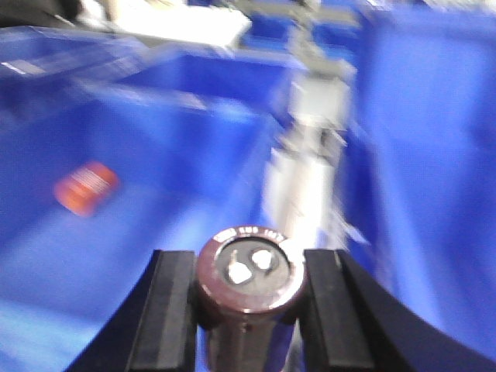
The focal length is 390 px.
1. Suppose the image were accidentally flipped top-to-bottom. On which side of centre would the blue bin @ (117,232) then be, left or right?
left
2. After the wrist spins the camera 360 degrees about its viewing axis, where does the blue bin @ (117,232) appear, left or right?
left
